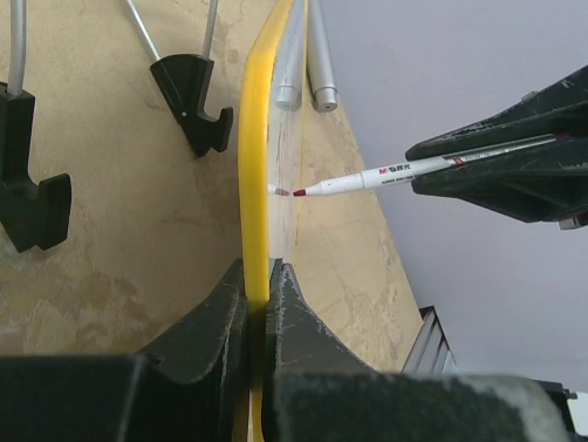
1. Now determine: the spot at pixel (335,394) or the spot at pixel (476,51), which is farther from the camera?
the spot at pixel (476,51)
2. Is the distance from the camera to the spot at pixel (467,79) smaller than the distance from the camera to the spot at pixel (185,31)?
no
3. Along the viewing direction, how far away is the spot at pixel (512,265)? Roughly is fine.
0.64 m
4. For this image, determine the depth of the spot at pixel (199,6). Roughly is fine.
0.39 m
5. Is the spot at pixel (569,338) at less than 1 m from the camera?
yes
